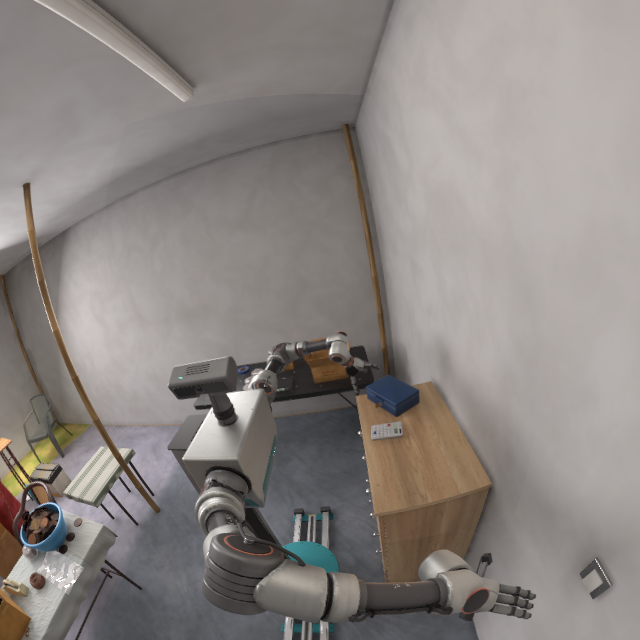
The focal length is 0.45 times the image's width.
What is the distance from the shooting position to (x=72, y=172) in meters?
1.315

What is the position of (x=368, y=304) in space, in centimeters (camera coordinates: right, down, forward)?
(46.3, -14.8, 272.1)

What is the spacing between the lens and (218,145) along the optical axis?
1992mm

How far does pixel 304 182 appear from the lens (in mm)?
2382

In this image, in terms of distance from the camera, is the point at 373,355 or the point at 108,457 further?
the point at 373,355

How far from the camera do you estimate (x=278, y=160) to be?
7.608 ft

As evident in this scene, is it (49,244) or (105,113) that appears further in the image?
(49,244)

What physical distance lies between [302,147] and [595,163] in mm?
2480

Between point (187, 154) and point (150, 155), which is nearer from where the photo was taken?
point (150, 155)

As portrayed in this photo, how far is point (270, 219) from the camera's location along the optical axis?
8.173 ft

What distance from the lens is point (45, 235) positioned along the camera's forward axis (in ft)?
7.379

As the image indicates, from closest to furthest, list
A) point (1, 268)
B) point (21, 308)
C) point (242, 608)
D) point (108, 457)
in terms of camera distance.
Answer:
1. point (242, 608)
2. point (108, 457)
3. point (1, 268)
4. point (21, 308)

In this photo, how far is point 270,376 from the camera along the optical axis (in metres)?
1.157

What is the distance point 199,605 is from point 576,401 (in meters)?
2.200

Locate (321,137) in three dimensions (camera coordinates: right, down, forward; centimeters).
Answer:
(1.4, -164.9, 224.5)

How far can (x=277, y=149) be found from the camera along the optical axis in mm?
2285

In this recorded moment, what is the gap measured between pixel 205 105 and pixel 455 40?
141.4 centimetres

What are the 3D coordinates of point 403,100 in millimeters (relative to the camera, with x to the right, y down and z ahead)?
(368, -966, 974)

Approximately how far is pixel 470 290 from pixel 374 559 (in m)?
1.675

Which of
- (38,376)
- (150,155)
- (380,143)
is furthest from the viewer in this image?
(38,376)

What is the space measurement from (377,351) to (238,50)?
106.28 inches

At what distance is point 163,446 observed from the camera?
2.809 meters

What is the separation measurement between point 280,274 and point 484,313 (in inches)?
81.73
